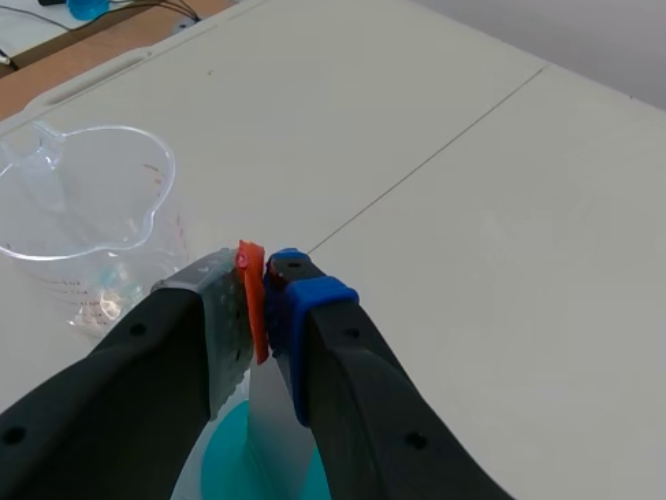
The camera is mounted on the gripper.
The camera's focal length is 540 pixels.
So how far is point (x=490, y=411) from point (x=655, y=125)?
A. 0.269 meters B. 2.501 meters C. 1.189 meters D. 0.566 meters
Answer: A.
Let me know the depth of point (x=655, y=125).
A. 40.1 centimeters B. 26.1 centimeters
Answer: A.
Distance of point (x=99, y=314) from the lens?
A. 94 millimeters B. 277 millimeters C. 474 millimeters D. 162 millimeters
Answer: B.
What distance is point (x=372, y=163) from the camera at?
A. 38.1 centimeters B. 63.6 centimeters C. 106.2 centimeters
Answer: A.
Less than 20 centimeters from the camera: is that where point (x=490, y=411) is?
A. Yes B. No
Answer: B.
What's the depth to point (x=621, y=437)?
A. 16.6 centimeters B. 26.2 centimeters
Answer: B.
